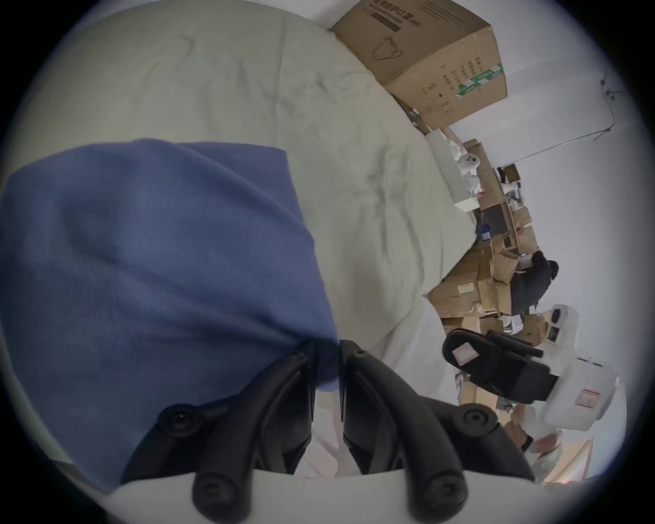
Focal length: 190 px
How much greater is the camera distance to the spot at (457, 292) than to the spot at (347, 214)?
84.9 centimetres
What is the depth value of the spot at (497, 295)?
81.4 centimetres
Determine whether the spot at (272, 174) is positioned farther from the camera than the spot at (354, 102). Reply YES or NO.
NO
